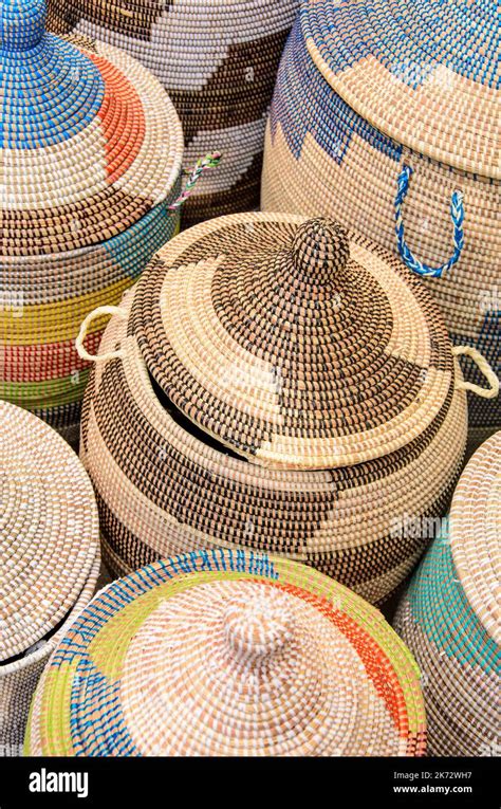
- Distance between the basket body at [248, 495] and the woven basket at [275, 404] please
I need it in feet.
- 0.3 feet
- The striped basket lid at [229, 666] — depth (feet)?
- 5.7 feet
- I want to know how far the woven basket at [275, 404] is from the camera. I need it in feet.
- 6.4 feet
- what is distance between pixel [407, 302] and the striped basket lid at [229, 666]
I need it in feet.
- 1.8 feet
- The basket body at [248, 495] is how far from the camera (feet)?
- 6.5 feet
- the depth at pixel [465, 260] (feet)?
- 7.1 feet
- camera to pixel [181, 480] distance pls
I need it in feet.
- 6.5 feet
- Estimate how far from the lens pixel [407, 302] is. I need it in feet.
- 6.8 feet
